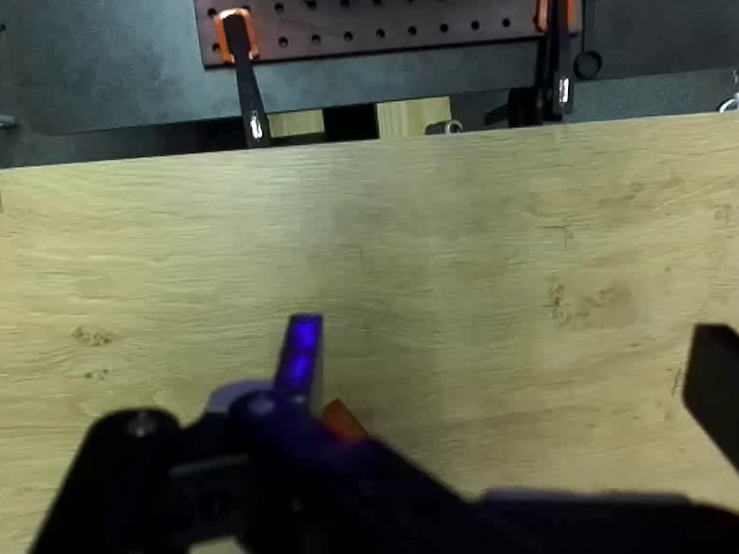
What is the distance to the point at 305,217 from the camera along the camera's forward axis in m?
0.476

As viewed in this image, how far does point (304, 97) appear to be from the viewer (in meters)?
0.535

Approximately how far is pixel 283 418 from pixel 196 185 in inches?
14.81

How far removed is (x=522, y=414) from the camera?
0.518m

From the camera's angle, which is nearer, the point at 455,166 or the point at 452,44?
the point at 455,166

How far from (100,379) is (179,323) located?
2.65 inches

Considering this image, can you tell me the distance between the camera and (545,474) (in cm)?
52.7

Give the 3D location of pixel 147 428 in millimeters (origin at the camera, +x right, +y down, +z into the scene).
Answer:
(-35, 24, 106)

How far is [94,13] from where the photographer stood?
509mm

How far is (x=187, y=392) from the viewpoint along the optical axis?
48.0 centimetres

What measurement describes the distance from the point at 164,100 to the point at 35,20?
107mm

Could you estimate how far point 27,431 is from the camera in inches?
18.53

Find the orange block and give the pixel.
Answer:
[343,420]

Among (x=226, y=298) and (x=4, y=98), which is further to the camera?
(x=4, y=98)

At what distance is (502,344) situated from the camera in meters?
0.508

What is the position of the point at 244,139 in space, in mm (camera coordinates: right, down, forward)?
(-105, -114, 569)

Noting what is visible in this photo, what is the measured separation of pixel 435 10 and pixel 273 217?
21.0 centimetres

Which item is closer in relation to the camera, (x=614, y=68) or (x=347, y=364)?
(x=347, y=364)
